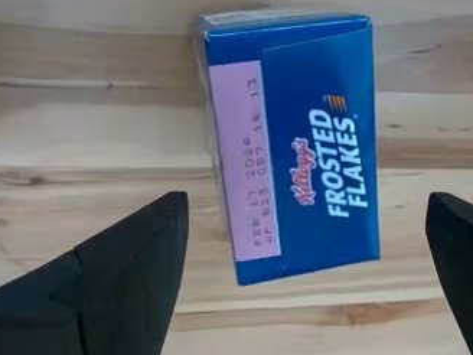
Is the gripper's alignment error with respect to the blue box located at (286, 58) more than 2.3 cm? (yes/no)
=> Yes.
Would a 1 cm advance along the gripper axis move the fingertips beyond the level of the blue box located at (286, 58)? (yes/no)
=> No.
